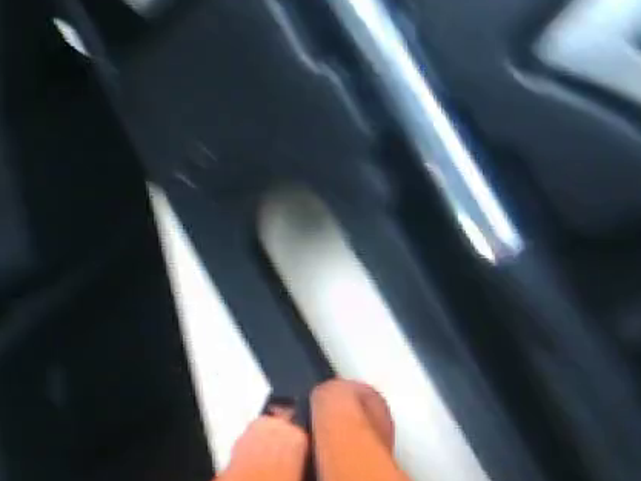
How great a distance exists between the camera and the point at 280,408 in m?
0.107

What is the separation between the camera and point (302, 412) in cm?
10.5

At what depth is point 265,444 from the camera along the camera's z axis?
9.6 centimetres

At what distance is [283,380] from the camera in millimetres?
189
